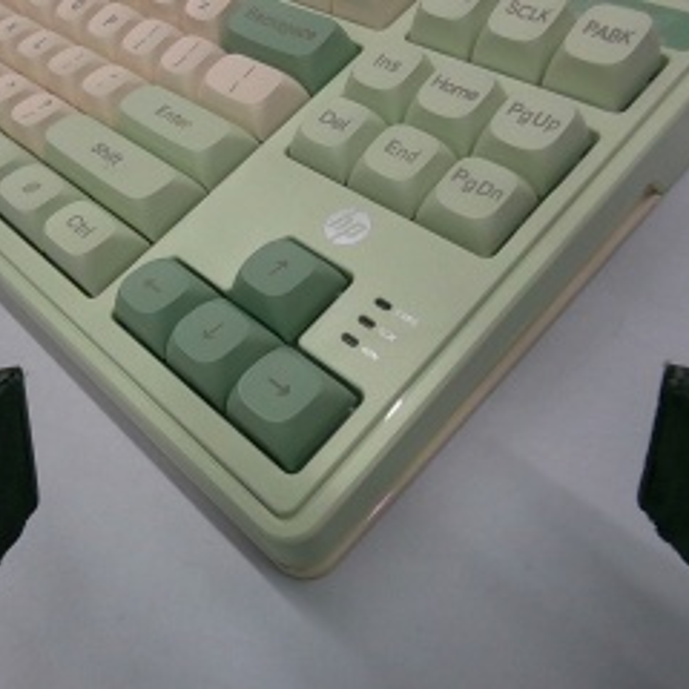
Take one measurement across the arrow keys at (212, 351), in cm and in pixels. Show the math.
Actual size: about 1.7 cm
Endpoints: (186, 381), (244, 317)
Size in the image = sqrt((244 - 186)^2 + (381 - 317)^2) = 86 px
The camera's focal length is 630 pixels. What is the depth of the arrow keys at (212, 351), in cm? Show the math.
Depth = focal length * actual size / size in the image = 630 * 1.7 / 86 = 12.5 cm
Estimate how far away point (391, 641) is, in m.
0.11
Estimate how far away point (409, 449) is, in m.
0.12
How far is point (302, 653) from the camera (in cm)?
11.3
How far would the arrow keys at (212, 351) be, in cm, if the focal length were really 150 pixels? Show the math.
Depth = focal length * actual size / size in the image = 150 * 1.7 / 86 = 3.0 cm
